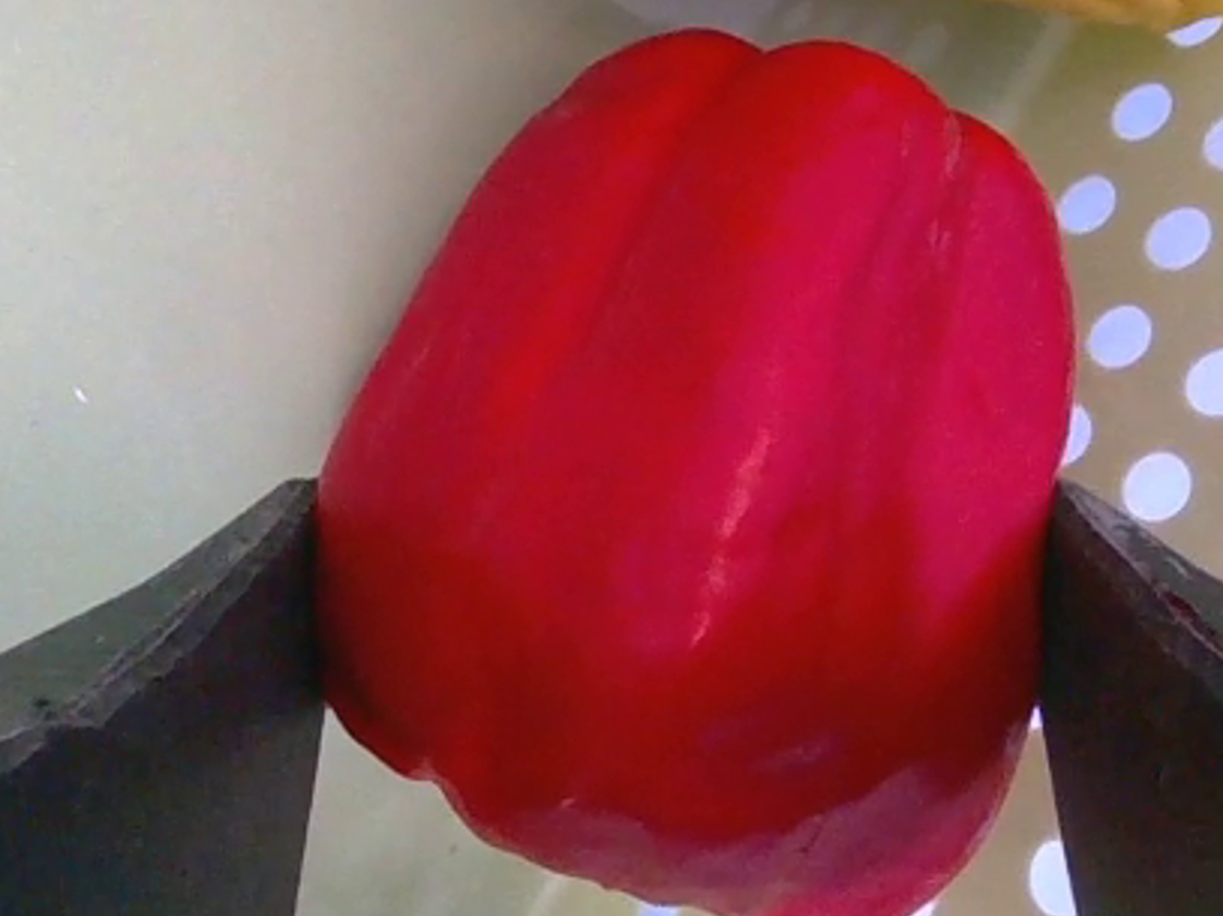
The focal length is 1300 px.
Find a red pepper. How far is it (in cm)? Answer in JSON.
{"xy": [695, 454], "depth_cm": 11.1}
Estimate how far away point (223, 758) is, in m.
0.102
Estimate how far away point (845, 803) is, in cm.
11.7
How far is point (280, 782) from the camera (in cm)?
11.5
